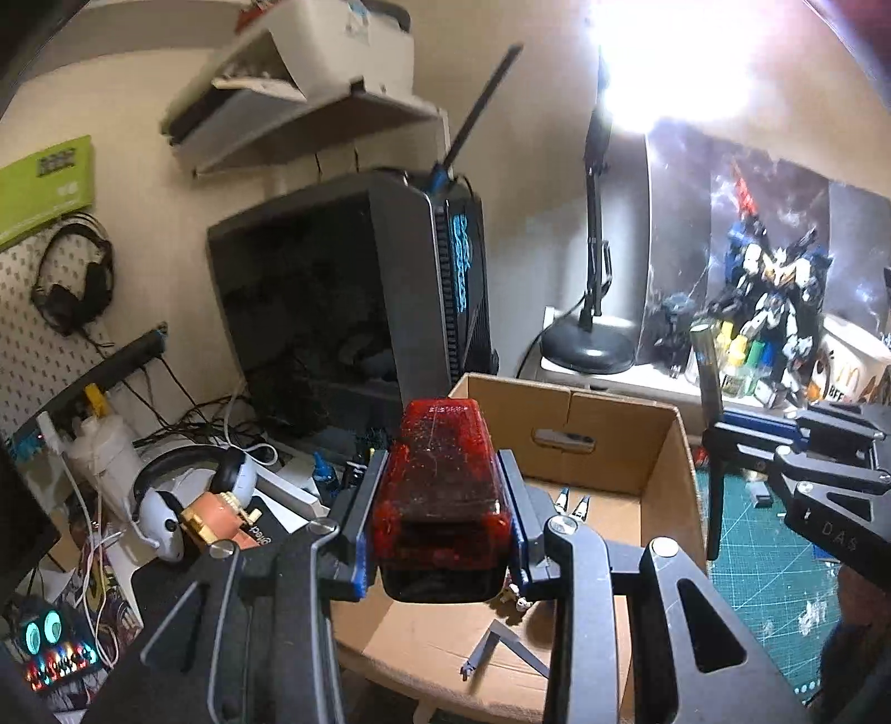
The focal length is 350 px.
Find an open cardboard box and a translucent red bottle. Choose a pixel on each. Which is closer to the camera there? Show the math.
Open cardboard box: at (665, 445), depth: about 34.8 cm
Translucent red bottle: at (439, 490), depth: about 8.5 cm
Comparison: 8.5 < 34.8
Closer: translucent red bottle
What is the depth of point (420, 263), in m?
0.383
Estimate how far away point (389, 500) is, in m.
0.081
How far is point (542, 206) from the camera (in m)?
0.524
